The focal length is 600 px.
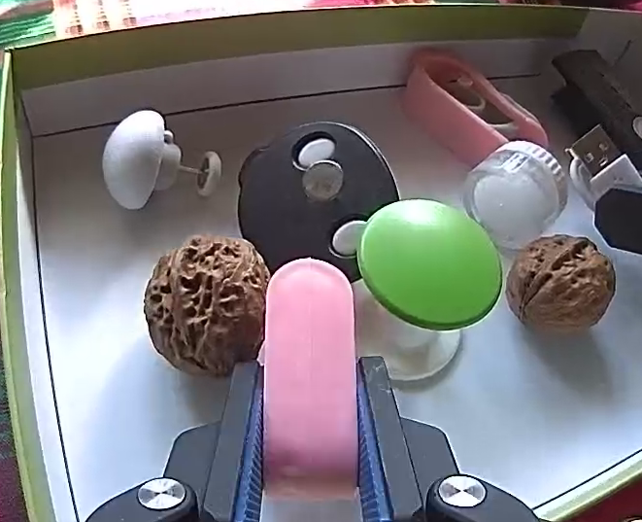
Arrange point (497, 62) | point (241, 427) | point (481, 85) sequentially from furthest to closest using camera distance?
point (497, 62), point (481, 85), point (241, 427)

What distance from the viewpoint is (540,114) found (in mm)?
210

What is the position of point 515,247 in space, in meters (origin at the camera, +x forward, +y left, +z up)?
(0.166, -0.056, 0.003)

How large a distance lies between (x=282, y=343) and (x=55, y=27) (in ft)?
0.519

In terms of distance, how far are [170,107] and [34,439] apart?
11.1 cm

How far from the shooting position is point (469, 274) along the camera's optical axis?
0.127 meters

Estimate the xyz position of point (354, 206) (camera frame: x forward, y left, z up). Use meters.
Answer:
(0.143, -0.008, 0.013)

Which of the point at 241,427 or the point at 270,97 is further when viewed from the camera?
the point at 270,97

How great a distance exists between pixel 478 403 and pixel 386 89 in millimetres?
111

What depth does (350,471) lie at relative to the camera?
10.5 centimetres

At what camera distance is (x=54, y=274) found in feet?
0.468

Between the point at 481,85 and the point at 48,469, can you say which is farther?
the point at 481,85

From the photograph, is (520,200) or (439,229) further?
(520,200)

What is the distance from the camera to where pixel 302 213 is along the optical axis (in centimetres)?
14.6

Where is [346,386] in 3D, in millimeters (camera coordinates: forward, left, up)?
(110, -5, -23)

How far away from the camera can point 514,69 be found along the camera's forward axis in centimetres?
21.2

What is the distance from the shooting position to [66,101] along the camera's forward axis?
15.8 cm

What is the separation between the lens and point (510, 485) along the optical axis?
13.4 centimetres

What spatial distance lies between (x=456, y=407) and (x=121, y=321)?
0.279 feet

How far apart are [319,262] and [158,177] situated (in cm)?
5.3

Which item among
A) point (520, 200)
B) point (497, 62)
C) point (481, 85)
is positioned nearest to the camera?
point (520, 200)

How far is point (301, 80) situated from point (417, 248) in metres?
0.082

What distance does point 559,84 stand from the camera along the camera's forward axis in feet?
0.724
